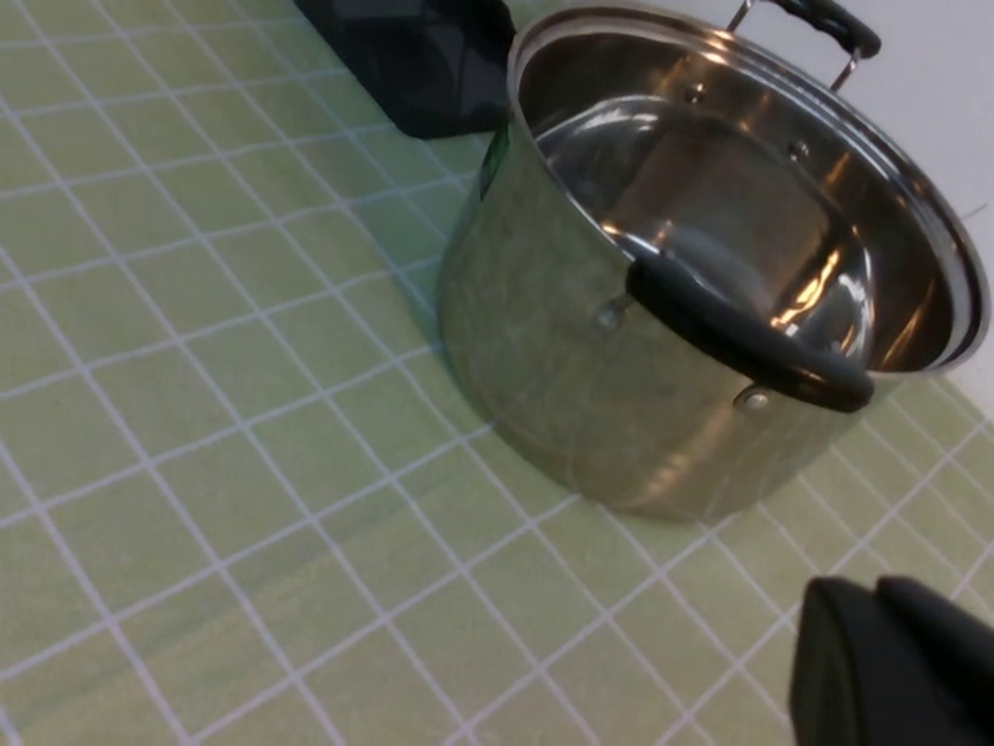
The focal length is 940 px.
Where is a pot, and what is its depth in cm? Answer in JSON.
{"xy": [702, 264], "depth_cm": 53.6}
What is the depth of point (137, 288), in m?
0.402
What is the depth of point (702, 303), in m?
0.288
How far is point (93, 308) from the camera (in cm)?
38.8
